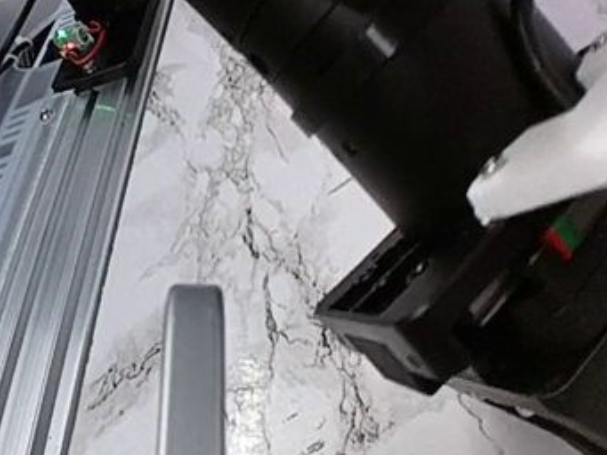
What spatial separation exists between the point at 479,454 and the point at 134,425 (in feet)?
0.42

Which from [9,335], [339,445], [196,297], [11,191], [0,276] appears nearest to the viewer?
[196,297]

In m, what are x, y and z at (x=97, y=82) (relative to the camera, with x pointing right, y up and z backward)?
(-0.138, 0.099, -0.391)

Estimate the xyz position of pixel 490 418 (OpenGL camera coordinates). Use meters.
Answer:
(0.063, -0.062, -0.190)

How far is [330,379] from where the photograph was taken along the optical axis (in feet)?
0.71

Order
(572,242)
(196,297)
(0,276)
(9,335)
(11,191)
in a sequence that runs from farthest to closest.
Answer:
(11,191)
(0,276)
(9,335)
(572,242)
(196,297)

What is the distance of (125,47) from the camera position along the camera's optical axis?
401 mm

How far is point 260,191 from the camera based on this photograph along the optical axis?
28.4 centimetres

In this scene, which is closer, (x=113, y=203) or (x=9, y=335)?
(x=9, y=335)

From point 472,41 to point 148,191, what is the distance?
0.756 ft

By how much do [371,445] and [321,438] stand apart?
1.8 centimetres

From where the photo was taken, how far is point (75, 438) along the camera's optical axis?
0.23 metres

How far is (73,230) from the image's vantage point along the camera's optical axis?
0.31 meters

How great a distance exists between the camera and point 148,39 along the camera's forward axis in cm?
41.4

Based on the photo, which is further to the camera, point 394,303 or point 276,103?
point 276,103

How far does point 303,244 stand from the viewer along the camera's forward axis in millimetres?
257

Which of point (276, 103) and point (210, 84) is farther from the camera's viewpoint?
point (210, 84)

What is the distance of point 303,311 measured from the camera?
0.24 meters

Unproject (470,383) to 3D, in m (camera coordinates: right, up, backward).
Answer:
(0.035, -0.031, -0.120)

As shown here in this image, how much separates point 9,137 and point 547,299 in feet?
1.28

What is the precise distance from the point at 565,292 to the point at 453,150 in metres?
0.03

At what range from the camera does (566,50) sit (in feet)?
0.38

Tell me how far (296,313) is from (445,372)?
0.458 feet
